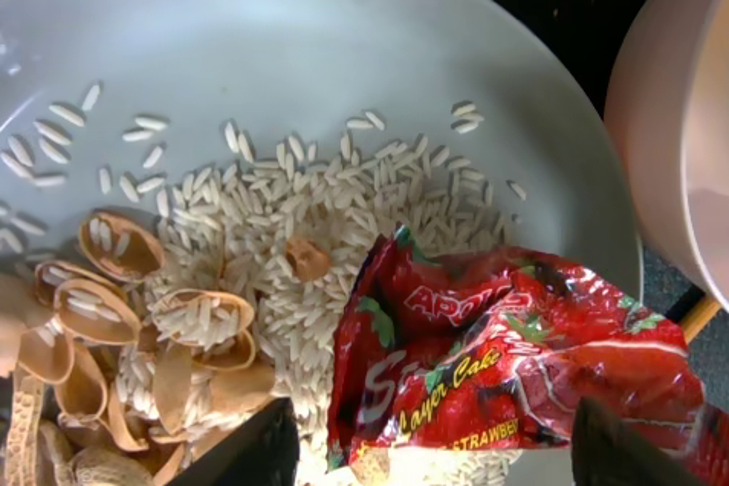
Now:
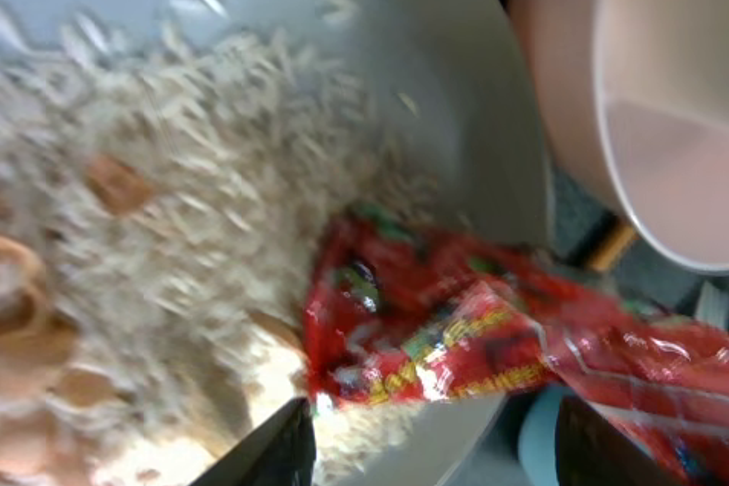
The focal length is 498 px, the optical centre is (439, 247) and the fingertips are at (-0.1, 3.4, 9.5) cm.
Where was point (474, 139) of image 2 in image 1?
[573, 220]
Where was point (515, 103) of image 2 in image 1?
[610, 191]
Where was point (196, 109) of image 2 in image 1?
[360, 201]
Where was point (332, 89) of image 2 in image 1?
[460, 183]
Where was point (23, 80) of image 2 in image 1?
[250, 183]
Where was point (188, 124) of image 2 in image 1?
[354, 212]
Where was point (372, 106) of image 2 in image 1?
[489, 195]
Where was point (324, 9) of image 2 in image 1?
[458, 123]
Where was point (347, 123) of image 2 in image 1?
[471, 209]
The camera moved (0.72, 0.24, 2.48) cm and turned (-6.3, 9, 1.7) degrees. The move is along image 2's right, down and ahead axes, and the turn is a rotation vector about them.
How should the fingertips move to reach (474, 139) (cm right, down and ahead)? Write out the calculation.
Same point in image 1: (573, 220)
Lens distortion: small
With the camera's turn undone = (573, 220) rotated by (6.3, -9, -1.7) degrees = (491, 163)
Disparity in y = 163 - 139 = 24 px
Pixels from centre = 163 - 247 = -84 px
Depth = (focal length * move down - pixels from centre * move ahead) / disparity = (498 * 0.24 - (-84) * 2.48) / 24 = (119.52 - (-208.32)) / 24 = 327.84 / 24 = 13.7 cm
Right of the camera = (x - centre x) * depth / focal length = (474 - 439) * 13.7 / 498 = 1.0 cm
Down from the camera = (y - centre y) * depth / focal length = (139 - 247) * 13.7 / 498 = -3.0 cm
Offset = (right, down, depth) - fingertips = (1.0, -3.0, 13.7) - (-0.1, 3.4, 9.5) = (1.1, -6.4, 4.2) cm
Is that point where the fingertips would close? no
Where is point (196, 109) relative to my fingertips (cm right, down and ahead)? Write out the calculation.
Same point in image 1: (360, 201)
Lens distortion: small
With the camera's turn undone = (360, 201) rotated by (6.3, -9, -1.7) degrees = (273, 146)
Disparity in x = 273 - 196 = 77 px
Pixels from centre = 273 - 439 = -166 px
Depth = (focal length * move right - pixels from centre * move ahead) / disparity = (498 * 0.72 - (-166) * 2.48) / 77 = (358.56 - (-411.68)) / 77 = 770.24 / 77 = 10.0 cm
Right of the camera = (x - centre x) * depth / focal length = (196 - 439) * 10.0 / 498 = -4.9 cm
Down from the camera = (y - centre y) * depth / focal length = (109 - 247) * 10.0 / 498 = -2.8 cm
Offset = (right, down, depth) - fingertips = (-4.9, -2.8, 10.0) - (-0.1, 3.4, 9.5) = (-4.8, -6.2, 0.5) cm
Is that point where the fingertips would close? no
